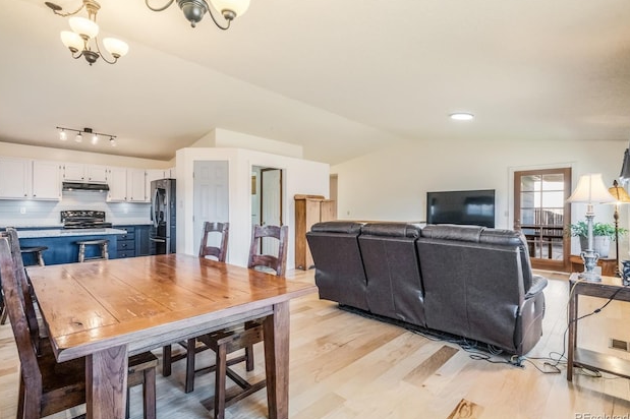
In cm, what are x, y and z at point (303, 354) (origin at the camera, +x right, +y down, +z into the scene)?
(-9, 117, 255)

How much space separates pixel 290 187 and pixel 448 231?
400cm

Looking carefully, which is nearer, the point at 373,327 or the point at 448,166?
the point at 373,327

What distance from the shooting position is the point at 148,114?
4844 mm

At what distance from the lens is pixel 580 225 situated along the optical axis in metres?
4.78

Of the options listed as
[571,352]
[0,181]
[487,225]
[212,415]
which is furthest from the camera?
[487,225]

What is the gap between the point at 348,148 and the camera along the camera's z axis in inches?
311

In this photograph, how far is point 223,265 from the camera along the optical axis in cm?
237

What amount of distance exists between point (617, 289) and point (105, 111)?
5946 millimetres

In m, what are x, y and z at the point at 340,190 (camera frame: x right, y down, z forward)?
(0.75, -0.55, 9.28)

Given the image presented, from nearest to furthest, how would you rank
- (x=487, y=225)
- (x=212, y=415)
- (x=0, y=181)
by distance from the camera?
(x=212, y=415) < (x=0, y=181) < (x=487, y=225)

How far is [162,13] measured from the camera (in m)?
2.57

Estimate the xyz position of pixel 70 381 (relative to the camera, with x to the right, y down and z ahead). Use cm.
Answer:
(-104, 74, 135)

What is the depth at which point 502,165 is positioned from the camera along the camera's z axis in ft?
21.2

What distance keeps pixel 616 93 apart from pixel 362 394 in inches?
127

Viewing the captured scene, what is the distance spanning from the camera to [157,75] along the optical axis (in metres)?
3.92

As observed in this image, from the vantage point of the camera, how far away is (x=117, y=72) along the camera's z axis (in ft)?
12.3

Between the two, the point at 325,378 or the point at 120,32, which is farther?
the point at 120,32

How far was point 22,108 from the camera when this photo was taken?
4295 millimetres

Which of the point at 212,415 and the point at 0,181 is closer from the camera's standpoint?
the point at 212,415

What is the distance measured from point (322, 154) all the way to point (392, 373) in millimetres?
6277

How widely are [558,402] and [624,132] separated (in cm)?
421

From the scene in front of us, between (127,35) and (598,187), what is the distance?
169 inches
